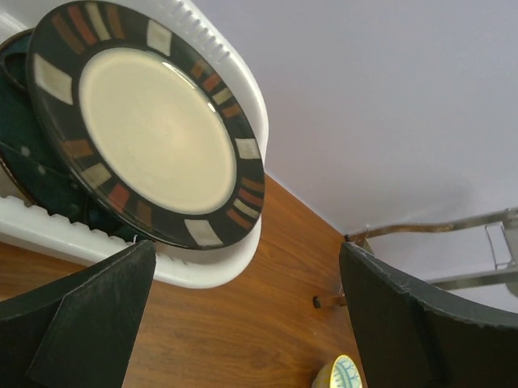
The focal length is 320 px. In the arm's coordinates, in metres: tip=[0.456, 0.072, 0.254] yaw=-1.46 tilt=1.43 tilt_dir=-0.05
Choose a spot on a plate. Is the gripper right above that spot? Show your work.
Plate: pixel (148, 127)
Spot straight below the gripper: (53, 309)
Offset right in the image ≈ -0.013 m (measured in the arm's xy plane; from this camera angle, the point appears right of the landing spot)
Offset up in the image ≈ 0.126 m
Image right, in the arm's axes = (cos(yaw), sin(yaw)) = (cos(-1.46), sin(-1.46)) = (0.111, -0.994)
Image up, in the arm's axes = (-sin(yaw), cos(yaw)) = (0.994, 0.111)
Move = offset right × image right + offset up × image up = -0.013 × (0.111, -0.994) + 0.126 × (0.994, 0.111) = (0.124, 0.027) m
New position = tip + move = (0.456, 0.072) + (0.124, 0.027) = (0.580, 0.099) m
Length of the move = √(0.124² + 0.027²) = 0.127 m
Lined up (within 0.02 m)? 0.127 ≥ 0.02, so no
